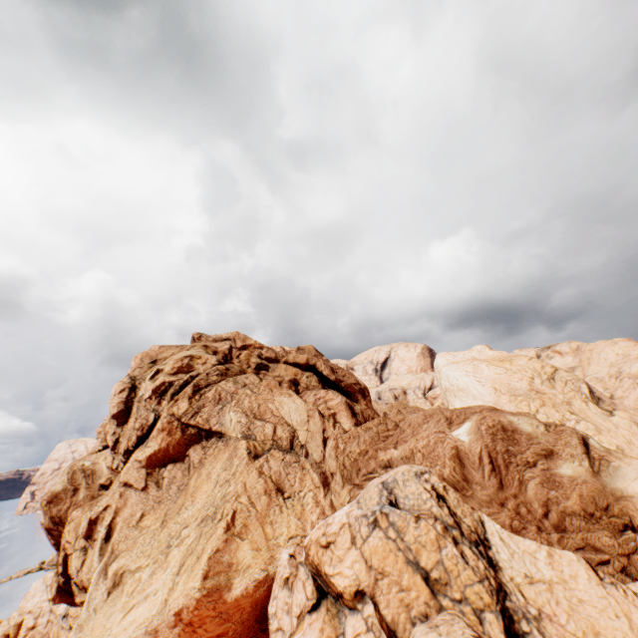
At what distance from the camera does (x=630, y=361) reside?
56125 mm

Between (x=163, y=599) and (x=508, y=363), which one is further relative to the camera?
(x=508, y=363)

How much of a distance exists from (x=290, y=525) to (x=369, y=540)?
6949 millimetres

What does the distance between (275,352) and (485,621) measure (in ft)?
98.8

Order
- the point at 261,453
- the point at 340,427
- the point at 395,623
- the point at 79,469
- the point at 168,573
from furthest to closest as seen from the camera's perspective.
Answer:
the point at 79,469 > the point at 340,427 > the point at 261,453 > the point at 168,573 > the point at 395,623

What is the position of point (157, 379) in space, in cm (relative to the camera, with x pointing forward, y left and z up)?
(3031, 1539, -573)

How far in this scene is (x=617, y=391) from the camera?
54.0 m

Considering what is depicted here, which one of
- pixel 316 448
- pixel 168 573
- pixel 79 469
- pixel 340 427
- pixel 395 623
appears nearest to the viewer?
pixel 395 623

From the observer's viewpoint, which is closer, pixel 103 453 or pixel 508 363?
pixel 508 363

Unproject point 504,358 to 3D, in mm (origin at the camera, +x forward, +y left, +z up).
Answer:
(34750, -20253, -4289)

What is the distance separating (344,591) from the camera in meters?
17.4

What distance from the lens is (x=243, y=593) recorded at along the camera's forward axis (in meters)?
19.8

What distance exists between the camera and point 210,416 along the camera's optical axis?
28.6 meters

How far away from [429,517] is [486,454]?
593 cm

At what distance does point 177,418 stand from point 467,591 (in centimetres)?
2354

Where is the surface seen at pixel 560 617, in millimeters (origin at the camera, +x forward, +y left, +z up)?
(16109, -12208, -15077)

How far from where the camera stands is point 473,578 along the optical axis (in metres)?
16.8

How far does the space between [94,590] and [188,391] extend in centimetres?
1427

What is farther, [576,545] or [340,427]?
[340,427]

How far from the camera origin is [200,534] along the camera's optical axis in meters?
21.8

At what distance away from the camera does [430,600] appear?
16641 millimetres

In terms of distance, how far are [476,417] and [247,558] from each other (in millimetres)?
18359

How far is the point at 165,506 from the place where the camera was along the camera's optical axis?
2447 cm
